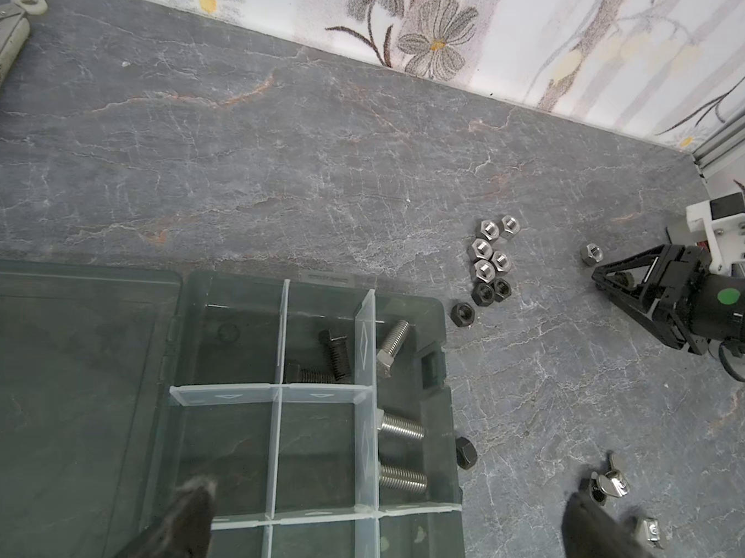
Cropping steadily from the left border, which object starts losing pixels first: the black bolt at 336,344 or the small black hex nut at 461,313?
the black bolt

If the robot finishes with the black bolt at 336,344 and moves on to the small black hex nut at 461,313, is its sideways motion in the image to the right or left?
right

